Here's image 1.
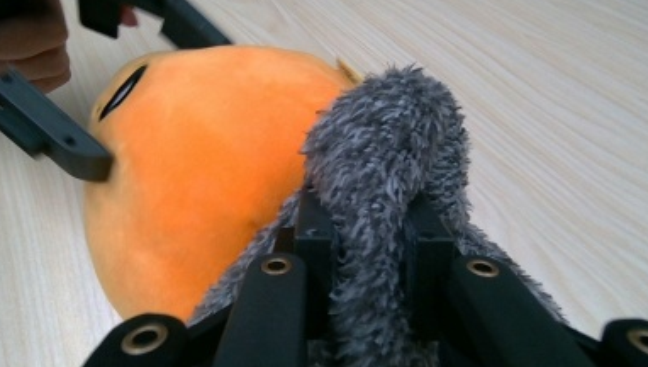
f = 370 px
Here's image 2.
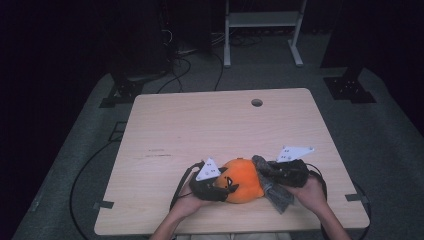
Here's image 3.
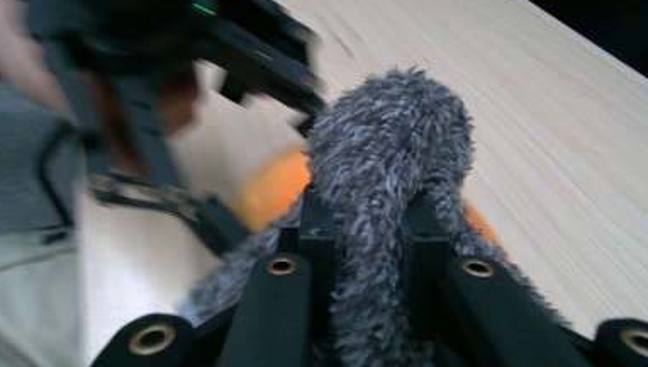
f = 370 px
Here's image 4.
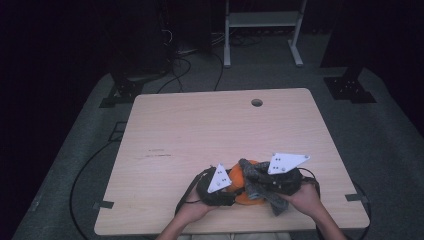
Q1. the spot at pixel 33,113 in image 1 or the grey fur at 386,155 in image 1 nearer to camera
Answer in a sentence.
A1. Of the two, the spot at pixel 33,113 in image 1 and the grey fur at 386,155 in image 1, the one nearest the camera is the grey fur at 386,155 in image 1.

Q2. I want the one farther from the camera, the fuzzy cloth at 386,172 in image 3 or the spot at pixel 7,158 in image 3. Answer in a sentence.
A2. Between the fuzzy cloth at 386,172 in image 3 and the spot at pixel 7,158 in image 3, the more distant from the lens is the spot at pixel 7,158 in image 3.

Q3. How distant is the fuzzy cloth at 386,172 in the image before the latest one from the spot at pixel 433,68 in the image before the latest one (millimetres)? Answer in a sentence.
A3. The direct distance between the spot at pixel 433,68 in the image before the latest one and the fuzzy cloth at 386,172 in the image before the latest one works out to 352 millimeters.

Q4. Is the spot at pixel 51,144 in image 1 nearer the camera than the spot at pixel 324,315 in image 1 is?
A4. no

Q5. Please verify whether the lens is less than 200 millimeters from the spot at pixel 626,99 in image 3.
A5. no

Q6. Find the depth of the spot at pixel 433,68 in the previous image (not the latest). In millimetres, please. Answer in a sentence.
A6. The spot at pixel 433,68 in the previous image (not the latest) sits 396 millimeters from the camera.

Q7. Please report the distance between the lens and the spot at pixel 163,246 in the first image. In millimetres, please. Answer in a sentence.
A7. In camera coordinates, the spot at pixel 163,246 in the first image has a depth of 119 millimeters.

